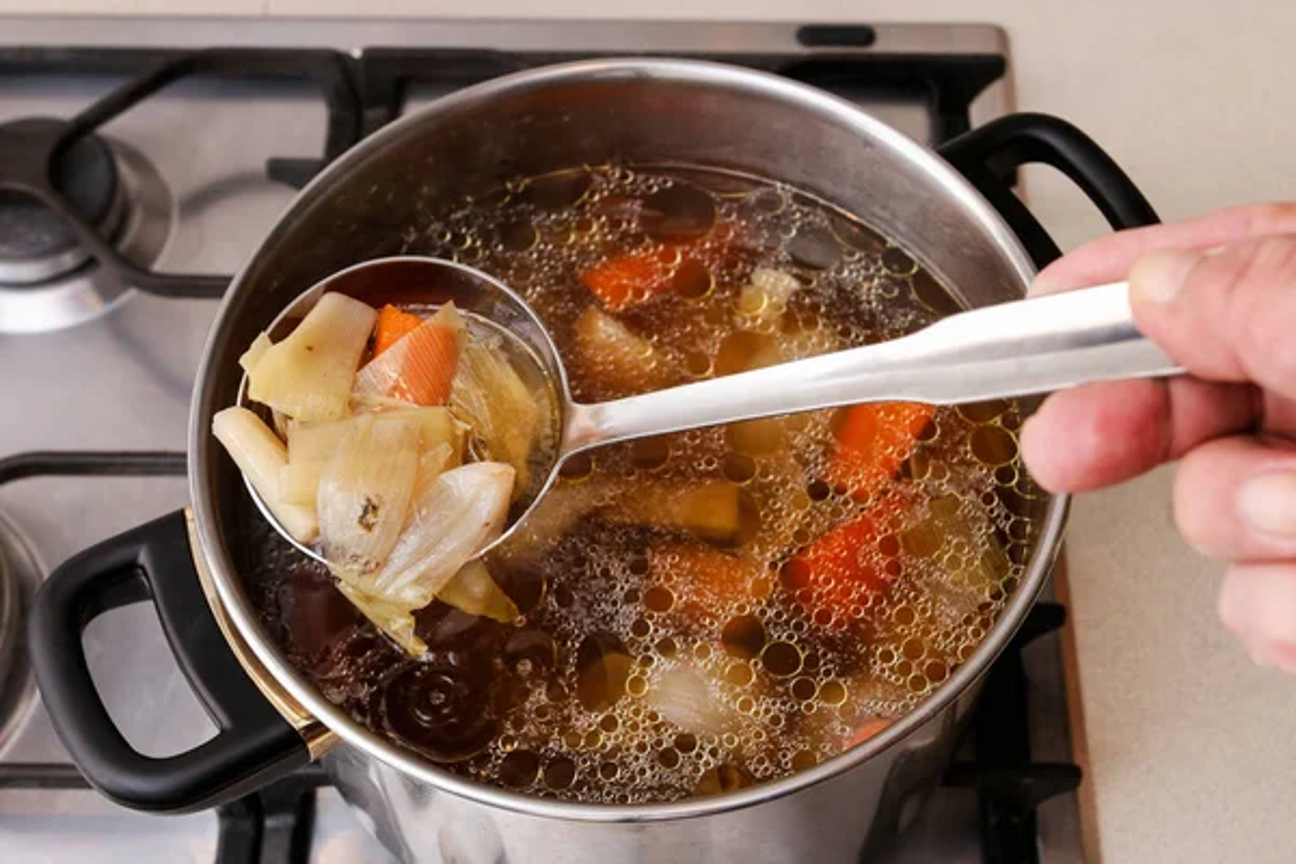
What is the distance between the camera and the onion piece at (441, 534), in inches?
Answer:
Depth: 22.1 inches.
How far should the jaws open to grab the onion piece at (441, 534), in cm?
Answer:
I'd estimate 2.3 centimetres.
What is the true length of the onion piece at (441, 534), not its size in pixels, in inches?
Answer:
Maybe 2.1 inches.
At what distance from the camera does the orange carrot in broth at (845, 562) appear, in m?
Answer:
I'd say 0.601 metres.
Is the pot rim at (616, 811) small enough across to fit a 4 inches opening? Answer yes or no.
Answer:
No.
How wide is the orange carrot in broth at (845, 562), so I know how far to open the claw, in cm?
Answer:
Just about 2.5 centimetres.
